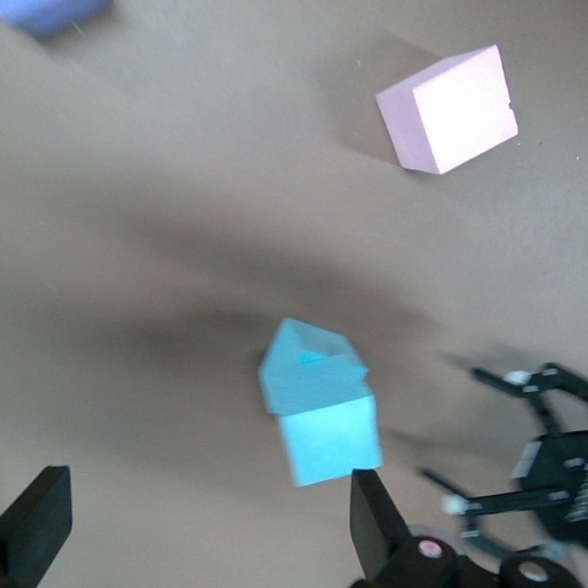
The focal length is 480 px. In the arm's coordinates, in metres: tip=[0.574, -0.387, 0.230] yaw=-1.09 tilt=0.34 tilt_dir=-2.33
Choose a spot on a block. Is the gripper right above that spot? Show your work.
Block: at (447, 113)
Spot straight below the gripper: (193, 258)
Gap right in the image ~ 0.171 m
Gap up in the image ~ 0.107 m
Image right, in the arm's axes = (cos(yaw), sin(yaw)) = (cos(-1.09), sin(-1.09)) = (0.462, -0.887)
Image up, in the arm's axes = (-sin(yaw), cos(yaw)) = (0.887, 0.462)
Move = gap right * image right + gap up * image up = 0.171 * (0.462, -0.887) + 0.107 * (0.887, 0.462) = (0.174, -0.102) m
Target = tip + move = (0.574, -0.387) + (0.174, -0.102) = (0.748, -0.489) m
Length of the move = sqrt(0.174**2 + (-0.102)**2) = 0.202 m
Lined up (within 0.02 m)? 0.202 >= 0.02, so no
